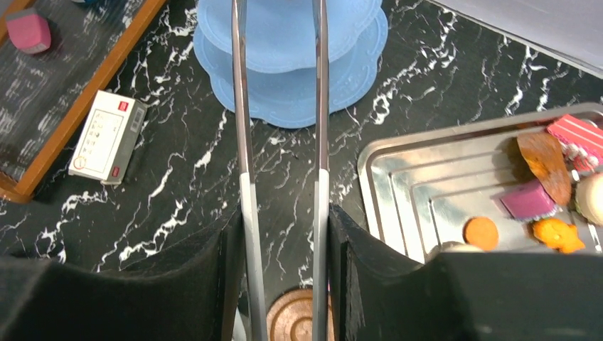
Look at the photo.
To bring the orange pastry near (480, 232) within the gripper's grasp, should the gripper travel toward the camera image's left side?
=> no
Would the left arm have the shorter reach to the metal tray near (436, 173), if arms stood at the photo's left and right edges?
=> no
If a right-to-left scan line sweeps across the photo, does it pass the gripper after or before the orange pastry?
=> after
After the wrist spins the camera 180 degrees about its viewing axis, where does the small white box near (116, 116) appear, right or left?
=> right
